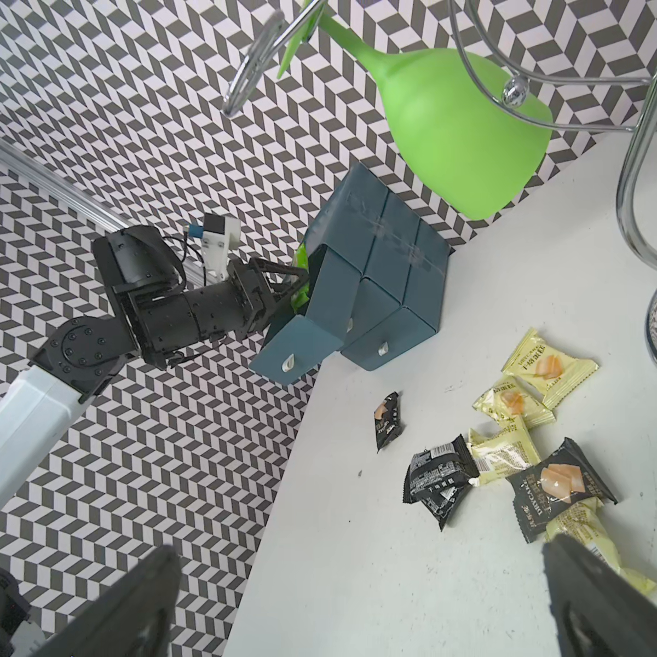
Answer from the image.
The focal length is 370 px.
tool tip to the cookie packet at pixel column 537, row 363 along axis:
24.9 cm.
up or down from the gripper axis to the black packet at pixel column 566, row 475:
Down.
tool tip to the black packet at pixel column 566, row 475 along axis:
14.7 cm.
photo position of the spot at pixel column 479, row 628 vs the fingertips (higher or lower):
Lower.
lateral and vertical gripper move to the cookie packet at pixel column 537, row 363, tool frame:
18.8 cm right, then 8.9 cm down.
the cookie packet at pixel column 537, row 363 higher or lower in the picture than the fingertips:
Higher.
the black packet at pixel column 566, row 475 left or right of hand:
Right.
